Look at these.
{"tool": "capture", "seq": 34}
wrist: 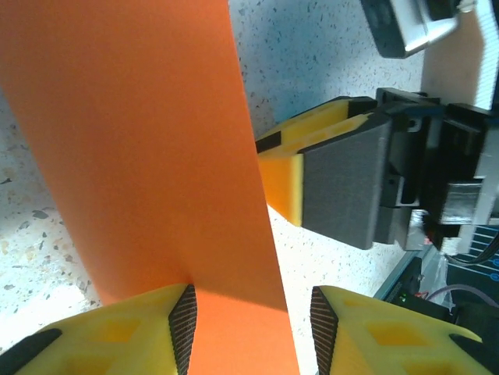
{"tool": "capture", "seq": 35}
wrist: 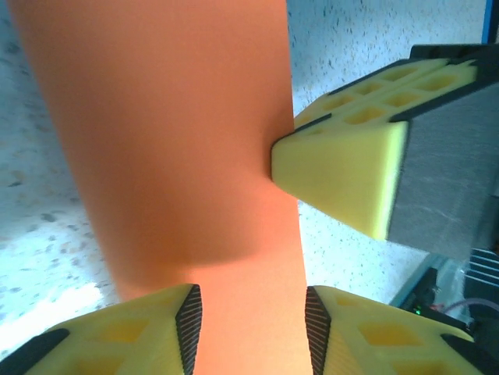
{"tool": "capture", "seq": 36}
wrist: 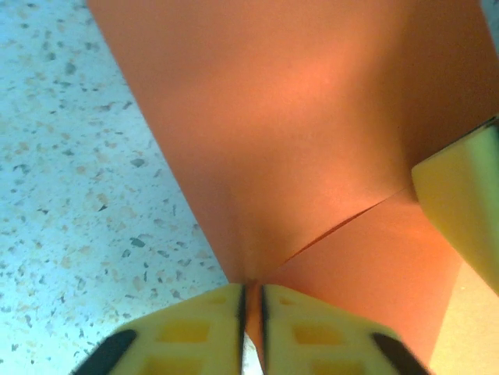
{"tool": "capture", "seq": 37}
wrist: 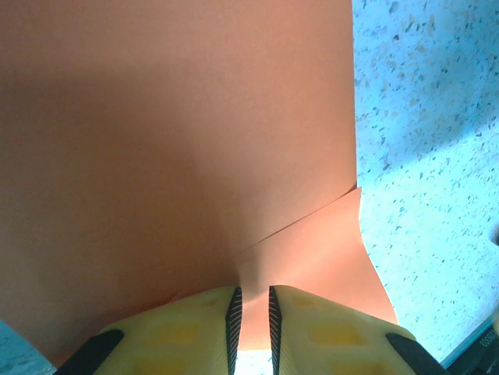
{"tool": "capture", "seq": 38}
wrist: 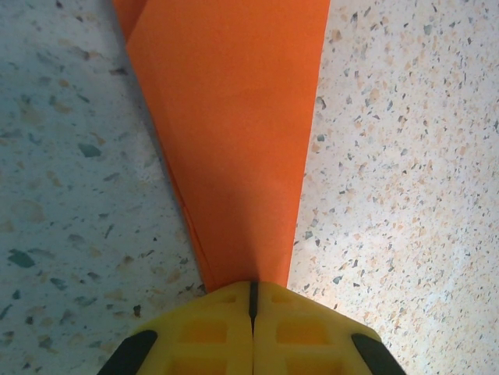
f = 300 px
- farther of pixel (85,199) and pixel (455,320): Pixel (455,320)
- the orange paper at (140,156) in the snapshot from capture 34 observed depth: 8 centimeters
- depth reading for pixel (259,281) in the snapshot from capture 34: 9 centimeters
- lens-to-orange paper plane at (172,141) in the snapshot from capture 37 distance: 6 centimeters
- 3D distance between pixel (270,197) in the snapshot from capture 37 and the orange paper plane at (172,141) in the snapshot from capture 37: 3 centimeters
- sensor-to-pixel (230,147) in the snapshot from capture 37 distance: 7 centimeters
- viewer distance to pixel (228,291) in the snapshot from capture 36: 8 centimeters
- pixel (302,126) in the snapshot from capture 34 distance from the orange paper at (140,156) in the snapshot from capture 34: 11 centimeters
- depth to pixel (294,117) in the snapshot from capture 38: 8 centimeters
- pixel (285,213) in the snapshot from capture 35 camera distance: 11 centimeters
